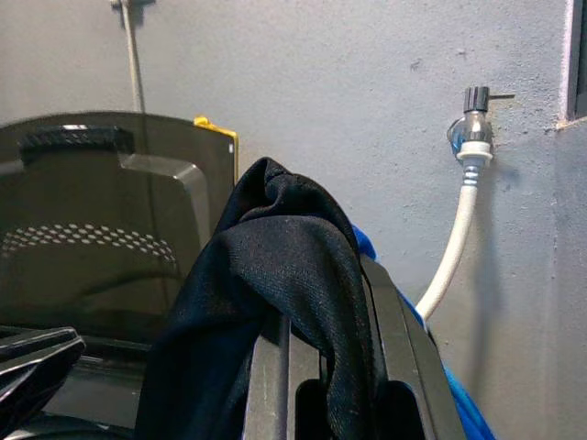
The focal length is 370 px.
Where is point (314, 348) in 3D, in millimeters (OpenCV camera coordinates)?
(4, 26, 73)

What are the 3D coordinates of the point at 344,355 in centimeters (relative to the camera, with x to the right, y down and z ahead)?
(1.0, 2.6, 7.0)

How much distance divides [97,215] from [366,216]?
0.36 m

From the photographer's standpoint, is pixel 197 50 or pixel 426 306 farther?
pixel 197 50

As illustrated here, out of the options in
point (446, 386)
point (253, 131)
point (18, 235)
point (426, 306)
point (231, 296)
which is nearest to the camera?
point (446, 386)

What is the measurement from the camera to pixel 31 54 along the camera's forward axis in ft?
2.19

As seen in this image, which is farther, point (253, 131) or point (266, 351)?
point (253, 131)

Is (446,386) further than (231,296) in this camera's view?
No

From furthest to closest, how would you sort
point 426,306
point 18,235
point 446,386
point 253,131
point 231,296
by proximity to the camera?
point 253,131 → point 18,235 → point 426,306 → point 231,296 → point 446,386

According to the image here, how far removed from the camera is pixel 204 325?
94mm

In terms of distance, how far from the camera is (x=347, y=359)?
70 millimetres

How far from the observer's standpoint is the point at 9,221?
0.46 m

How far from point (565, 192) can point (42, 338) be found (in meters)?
0.54

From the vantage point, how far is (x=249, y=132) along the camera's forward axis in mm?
587

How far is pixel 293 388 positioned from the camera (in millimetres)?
66

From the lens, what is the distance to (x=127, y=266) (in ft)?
1.55

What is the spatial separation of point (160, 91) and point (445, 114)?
44.7 cm

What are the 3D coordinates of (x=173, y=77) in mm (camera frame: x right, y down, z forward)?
(-197, -227, 609)

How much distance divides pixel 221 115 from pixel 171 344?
539 mm

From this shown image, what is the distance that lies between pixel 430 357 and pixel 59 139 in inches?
19.04

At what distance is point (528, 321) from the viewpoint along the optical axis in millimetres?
494

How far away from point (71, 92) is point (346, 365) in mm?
750

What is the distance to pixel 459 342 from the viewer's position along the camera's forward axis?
521 mm
